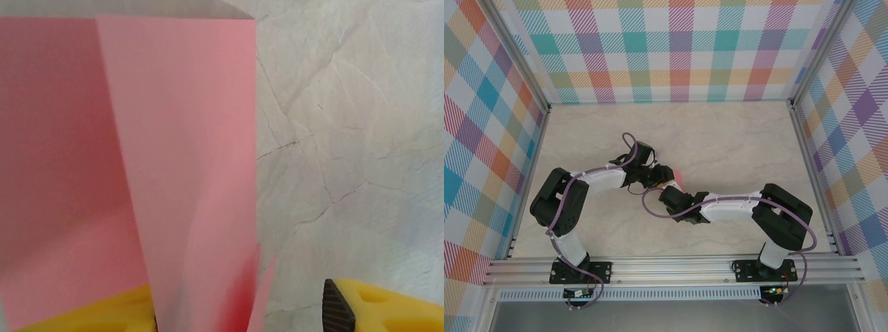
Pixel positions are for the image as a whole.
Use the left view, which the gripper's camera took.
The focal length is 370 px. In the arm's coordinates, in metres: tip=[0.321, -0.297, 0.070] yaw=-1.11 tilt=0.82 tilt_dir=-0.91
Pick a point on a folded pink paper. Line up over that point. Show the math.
Folded pink paper: at (181, 166)
Spot straight below the gripper: (146, 230)
Error right in the picture ≈ 0.014 m
Error up in the picture ≈ 0.020 m
Picture right, in the arm's axes = (cos(yaw), sin(yaw)) = (cos(-1.11), sin(-1.11)) = (0.445, -0.896)
Picture up, in the arm's axes = (-sin(yaw), cos(yaw)) = (0.896, 0.445)
Move = error right × picture right + error up × picture up = 0.014 × (0.445, -0.896) + 0.020 × (0.896, 0.445) = (0.024, -0.004) m
Target = tip + move = (0.321, -0.297) + (0.024, -0.004) = (0.345, -0.301) m
Length of the move = √(0.024² + (-0.004)²) = 0.024 m
Lined up before the move (within 0.02 m)? 0.024 ≥ 0.02, so no
